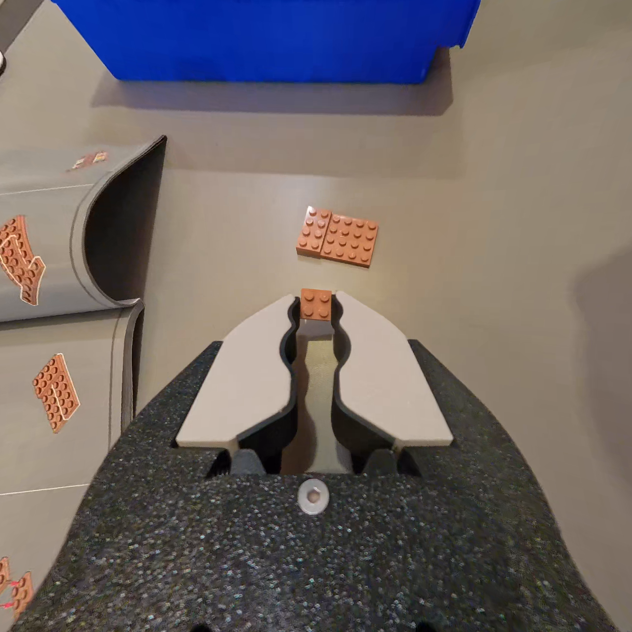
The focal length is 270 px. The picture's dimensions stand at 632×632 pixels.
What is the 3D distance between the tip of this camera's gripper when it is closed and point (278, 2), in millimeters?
195

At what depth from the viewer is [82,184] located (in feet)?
0.479

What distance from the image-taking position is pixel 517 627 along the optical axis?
36 mm

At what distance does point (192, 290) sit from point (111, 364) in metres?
0.060

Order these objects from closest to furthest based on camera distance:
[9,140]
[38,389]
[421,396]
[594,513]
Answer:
[421,396] → [594,513] → [38,389] → [9,140]

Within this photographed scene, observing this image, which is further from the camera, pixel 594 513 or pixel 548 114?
pixel 548 114

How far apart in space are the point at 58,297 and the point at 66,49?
0.941 ft

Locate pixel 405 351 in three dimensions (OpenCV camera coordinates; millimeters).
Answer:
(30, 12, 90)

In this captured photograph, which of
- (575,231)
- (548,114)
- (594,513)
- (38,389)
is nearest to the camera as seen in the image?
(594,513)

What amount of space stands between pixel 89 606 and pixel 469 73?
0.334 m

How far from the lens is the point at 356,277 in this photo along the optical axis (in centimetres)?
16.7

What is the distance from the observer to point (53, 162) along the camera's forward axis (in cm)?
17.9

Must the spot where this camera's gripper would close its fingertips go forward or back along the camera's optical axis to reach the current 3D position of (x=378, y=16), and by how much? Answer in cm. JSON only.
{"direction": "forward", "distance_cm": 2.9}

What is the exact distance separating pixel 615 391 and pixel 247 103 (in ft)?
1.025

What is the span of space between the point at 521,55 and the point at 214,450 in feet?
1.136

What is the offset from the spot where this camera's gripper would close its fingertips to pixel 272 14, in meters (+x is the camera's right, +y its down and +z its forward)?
(-0.028, -0.192, 0.033)

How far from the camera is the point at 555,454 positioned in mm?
132

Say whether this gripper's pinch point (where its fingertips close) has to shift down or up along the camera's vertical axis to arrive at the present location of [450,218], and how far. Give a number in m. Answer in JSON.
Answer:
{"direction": "up", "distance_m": 0.055}

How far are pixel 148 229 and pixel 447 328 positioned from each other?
207 millimetres

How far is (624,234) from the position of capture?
16.5cm

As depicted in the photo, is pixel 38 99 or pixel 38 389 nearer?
pixel 38 389

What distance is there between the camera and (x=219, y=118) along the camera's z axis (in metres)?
0.214

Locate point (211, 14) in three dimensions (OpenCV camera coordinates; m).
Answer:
(-0.071, -0.205, 0.180)

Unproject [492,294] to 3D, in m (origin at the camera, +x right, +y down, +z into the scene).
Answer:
(0.106, -0.013, 0.159)

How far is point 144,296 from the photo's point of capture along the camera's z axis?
0.558 feet

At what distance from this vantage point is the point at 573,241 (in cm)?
16.6

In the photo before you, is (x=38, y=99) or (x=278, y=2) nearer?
(x=278, y=2)
